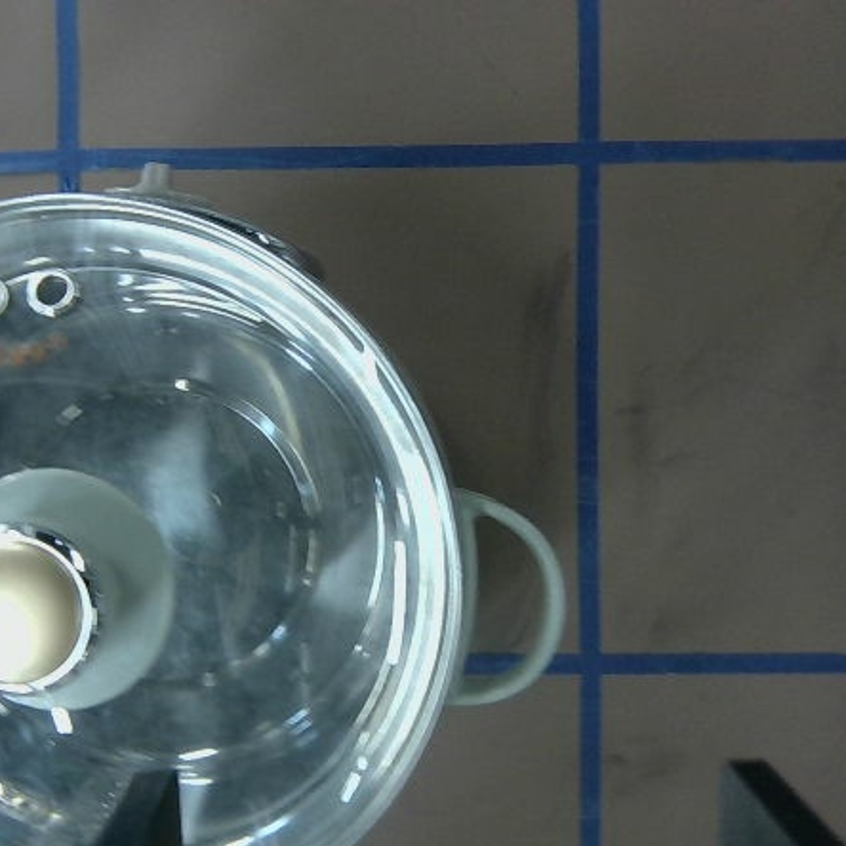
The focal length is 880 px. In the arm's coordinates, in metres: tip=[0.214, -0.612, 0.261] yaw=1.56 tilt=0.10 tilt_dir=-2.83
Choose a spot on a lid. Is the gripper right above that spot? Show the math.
Lid: at (48, 574)
Spot straight below the gripper: (430, 645)
Offset right in the image: about -0.103 m
Offset up in the image: about 0.029 m
Image right, in the arm's axes = (cos(yaw), sin(yaw)) = (cos(1.56), sin(1.56)) = (0.011, 1.000)
Image up, in the arm's axes = (-sin(yaw), cos(yaw)) = (-1.000, 0.011)
Move = offset right * image right + offset up * image up = -0.103 * (0.011, 1.000) + 0.029 * (-1.000, 0.011) = (-0.030, -0.103) m
Target = tip + move = (0.214, -0.612) + (-0.030, -0.103) = (0.184, -0.715) m
Length of the move = sqrt((-0.030)^2 + (-0.103)^2) = 0.107 m
Lined up (within 0.02 m)? 0.107 >= 0.02, so no
